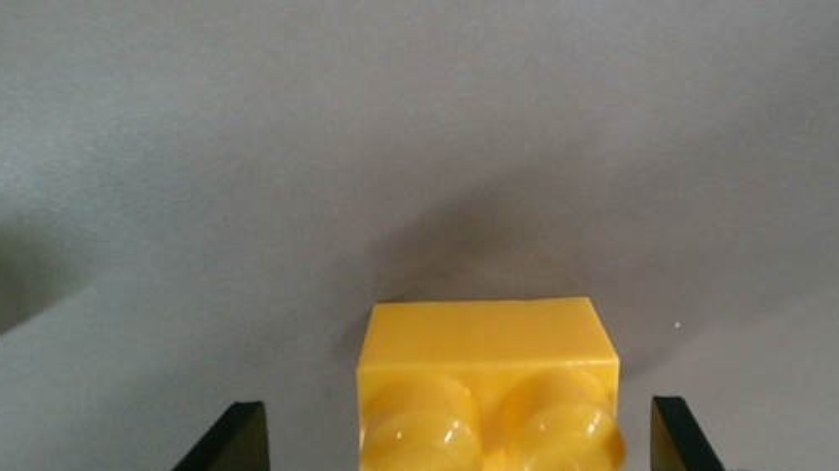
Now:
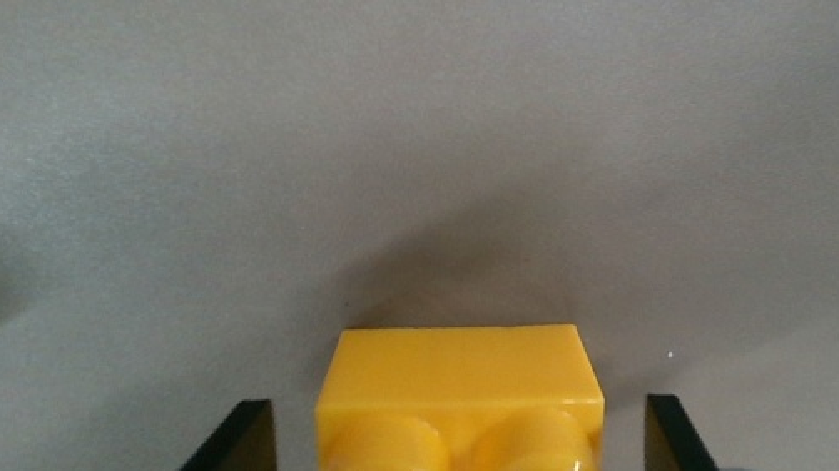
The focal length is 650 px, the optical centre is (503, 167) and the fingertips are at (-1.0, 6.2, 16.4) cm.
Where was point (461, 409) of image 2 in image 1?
[489, 370]
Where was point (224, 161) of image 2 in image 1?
[266, 147]
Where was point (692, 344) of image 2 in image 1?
[698, 315]
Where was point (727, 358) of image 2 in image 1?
[731, 327]
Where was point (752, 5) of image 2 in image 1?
[751, 0]
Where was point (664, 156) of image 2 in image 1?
[670, 140]
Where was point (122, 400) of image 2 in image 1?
[171, 370]
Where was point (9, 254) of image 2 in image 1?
[69, 235]
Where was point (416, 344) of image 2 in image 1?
[444, 315]
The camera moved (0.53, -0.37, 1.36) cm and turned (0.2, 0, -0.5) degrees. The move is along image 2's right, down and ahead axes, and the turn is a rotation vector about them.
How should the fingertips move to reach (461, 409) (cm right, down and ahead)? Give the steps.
Match in image 1: (489, 370)
Lens distortion: small
Without the rotation = (489, 370) rotated by (-0.2, 0, 0.5) degrees = (487, 372)
Parallax in y = 372 - 409 = -37 px
Pixels from centre = 372 - 167 = 205 px
Depth = (focal length * move down - pixels from centre * move ahead) / parallax = (650 * (-0.37) - 205 * 1.36) / (-37) = (-240.5 - 278.8) / (-37) = -519.3 / (-37) = 14.0 cm
Right of the camera = (x - centre x) * depth / focal length = (461 - 503) * 14.0 / 650 = -0.9 cm
Down from the camera = (y - centre y) * depth / focal length = (409 - 167) * 14.0 / 650 = 5.2 cm
From the fingertips = (right, down, depth) - fingertips = (-0.9, 5.2, 14.0) - (-1.0, 6.2, 16.4) = (0.1, -1.0, -2.4) cm
Would closing now pinch that exact spot? maybe
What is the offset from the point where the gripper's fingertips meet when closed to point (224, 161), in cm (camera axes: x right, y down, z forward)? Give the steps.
Match in image 1: (266, 147)
Lens distortion: small
Without the rotation = (266, 147) rotated by (-0.2, 0, 0.5) degrees = (266, 147)
Parallax in x = 266 - 224 = 42 px
Pixels from centre = 266 - 503 = -237 px
Depth = (focal length * move right - pixels from centre * move ahead) / parallax = (650 * 0.53 - (-237) * 1.36) / 42 = (344.5 - (-322.32)) / 42 = 666.82 / 42 = 15.9 cm
Right of the camera = (x - centre x) * depth / focal length = (224 - 503) * 15.9 / 650 = -6.8 cm
Down from the camera = (y - centre y) * depth / focal length = (161 - 167) * 15.9 / 650 = -0.1 cm
From the fingertips = (right, down, depth) - fingertips = (-6.8, -0.1, 15.9) - (-1.0, 6.2, 16.4) = (-5.8, -6.3, -0.5) cm
Would closing now pinch that exact spot? no
